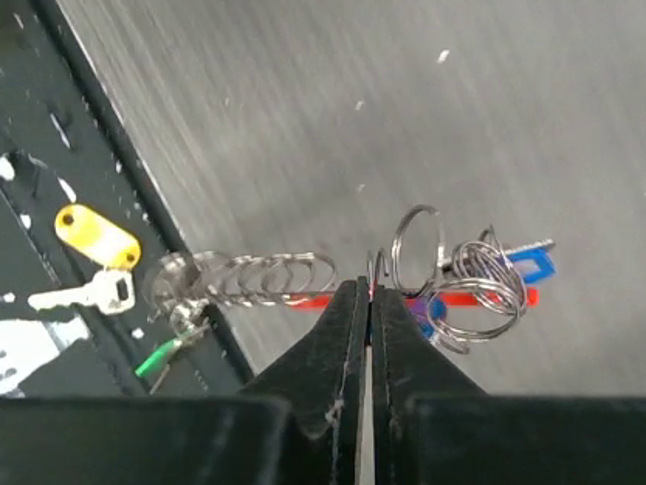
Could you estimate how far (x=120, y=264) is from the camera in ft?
1.14

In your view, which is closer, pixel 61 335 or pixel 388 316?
pixel 388 316

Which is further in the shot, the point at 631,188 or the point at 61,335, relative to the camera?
the point at 631,188

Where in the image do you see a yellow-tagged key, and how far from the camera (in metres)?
[92, 233], 0.345 metres

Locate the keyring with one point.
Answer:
(417,253)

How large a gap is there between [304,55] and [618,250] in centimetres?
24.3

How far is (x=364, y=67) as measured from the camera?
1.178ft

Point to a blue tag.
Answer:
[533, 268]

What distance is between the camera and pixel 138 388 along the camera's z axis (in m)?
0.36

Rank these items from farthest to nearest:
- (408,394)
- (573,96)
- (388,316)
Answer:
(573,96), (388,316), (408,394)

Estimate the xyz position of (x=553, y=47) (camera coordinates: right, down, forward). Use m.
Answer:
(0.148, -0.126, 0.374)

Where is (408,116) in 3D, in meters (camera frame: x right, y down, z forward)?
(0.052, -0.077, 0.365)

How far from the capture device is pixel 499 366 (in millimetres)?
388

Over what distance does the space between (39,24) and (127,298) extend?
15.4cm

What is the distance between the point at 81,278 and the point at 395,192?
185 mm

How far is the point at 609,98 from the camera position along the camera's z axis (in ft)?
1.26

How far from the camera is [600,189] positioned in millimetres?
388

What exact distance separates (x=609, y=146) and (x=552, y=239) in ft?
0.24

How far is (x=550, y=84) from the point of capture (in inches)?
14.82

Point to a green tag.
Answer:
(158, 358)

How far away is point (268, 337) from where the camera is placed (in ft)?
1.20
